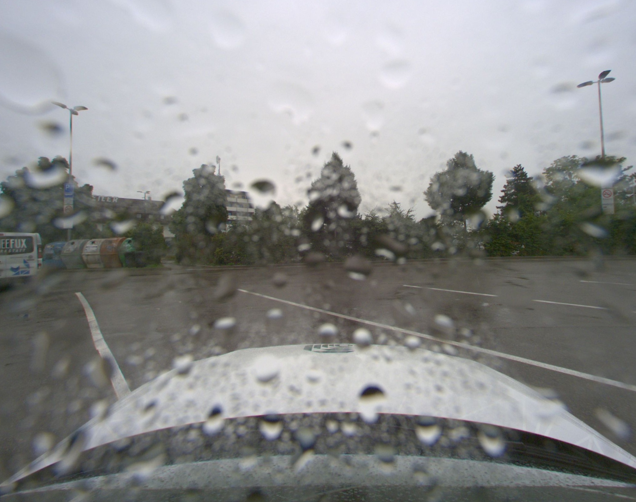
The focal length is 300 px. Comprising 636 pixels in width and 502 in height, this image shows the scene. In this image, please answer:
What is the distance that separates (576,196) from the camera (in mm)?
35800

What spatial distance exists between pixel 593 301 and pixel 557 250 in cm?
1328

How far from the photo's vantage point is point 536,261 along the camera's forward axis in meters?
13.8

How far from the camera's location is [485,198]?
1675 centimetres

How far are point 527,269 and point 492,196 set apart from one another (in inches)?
287

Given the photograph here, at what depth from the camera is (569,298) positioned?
6218mm

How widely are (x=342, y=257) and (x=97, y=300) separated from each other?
12.2 metres

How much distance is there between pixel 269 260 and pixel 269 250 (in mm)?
689

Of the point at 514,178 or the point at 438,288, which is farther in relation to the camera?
the point at 514,178

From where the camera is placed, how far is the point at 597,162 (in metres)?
41.3

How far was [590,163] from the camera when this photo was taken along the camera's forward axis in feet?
135

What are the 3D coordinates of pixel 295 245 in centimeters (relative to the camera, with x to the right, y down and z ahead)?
(-133, -37, 1813)

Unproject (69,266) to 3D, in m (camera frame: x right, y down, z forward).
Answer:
(-14.28, 0.83, 17.66)

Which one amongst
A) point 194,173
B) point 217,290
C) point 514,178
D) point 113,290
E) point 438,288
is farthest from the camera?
point 514,178

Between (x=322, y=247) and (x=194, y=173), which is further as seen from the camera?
(x=194, y=173)

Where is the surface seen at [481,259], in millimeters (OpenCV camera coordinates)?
(8370, 426, 15122)

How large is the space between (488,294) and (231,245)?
48.7ft

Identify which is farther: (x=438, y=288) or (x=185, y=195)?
(x=185, y=195)

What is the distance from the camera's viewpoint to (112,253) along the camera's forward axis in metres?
17.3

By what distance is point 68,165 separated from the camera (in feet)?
62.5

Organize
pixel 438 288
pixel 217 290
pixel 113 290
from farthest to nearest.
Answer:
1. pixel 113 290
2. pixel 217 290
3. pixel 438 288

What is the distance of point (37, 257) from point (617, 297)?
54.4 ft

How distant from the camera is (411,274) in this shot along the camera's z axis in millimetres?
10728
